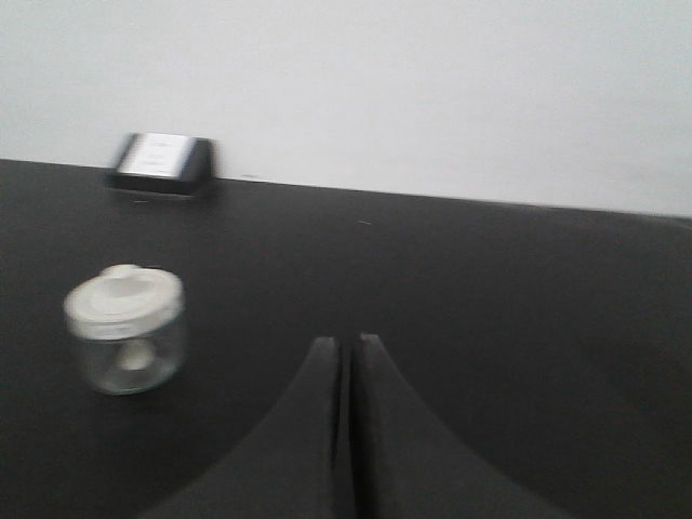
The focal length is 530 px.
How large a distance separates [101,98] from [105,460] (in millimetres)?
687

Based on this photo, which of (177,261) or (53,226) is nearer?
(177,261)

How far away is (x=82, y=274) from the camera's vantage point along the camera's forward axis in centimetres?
61.5

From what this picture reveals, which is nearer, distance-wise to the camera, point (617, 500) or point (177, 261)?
point (617, 500)

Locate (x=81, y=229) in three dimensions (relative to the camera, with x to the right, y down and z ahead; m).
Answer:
(-0.355, -0.018, 0.717)

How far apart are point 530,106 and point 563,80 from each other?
54 mm

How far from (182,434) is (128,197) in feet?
1.692

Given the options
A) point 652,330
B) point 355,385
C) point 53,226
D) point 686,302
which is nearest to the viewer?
point 355,385

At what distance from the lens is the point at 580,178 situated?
79.5cm

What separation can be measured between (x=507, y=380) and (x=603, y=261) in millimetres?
287

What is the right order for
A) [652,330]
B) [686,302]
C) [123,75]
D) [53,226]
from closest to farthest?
[652,330] < [686,302] < [53,226] < [123,75]

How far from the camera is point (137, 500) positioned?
1.157 feet

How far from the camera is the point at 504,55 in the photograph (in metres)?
0.739

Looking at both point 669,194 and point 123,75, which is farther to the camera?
point 123,75

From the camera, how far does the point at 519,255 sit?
0.672 metres

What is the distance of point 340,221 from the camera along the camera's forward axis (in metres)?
0.755

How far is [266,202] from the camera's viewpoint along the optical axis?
0.812 metres

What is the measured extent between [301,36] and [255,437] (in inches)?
30.70

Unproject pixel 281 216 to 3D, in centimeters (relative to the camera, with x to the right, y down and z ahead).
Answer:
(-9.3, -3.8, 76.4)

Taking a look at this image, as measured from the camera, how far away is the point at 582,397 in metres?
0.446

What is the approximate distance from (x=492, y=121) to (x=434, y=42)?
14.2cm

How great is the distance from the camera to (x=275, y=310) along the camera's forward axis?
0.552 meters

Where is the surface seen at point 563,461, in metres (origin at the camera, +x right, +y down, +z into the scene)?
(0.158, 0.158, 0.387)
